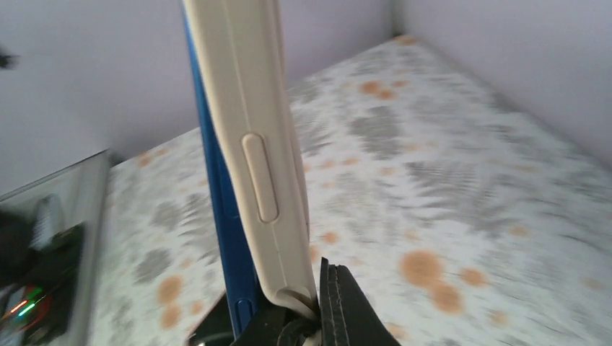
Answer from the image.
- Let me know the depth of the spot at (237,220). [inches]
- 2.5 inches
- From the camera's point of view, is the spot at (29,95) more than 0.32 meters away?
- yes
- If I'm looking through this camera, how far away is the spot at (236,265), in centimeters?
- 6.7 centimeters
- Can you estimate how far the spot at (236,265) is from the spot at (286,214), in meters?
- 0.018 meters
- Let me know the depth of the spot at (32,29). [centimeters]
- 52.2 centimeters
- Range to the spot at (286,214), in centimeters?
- 5.9 centimeters
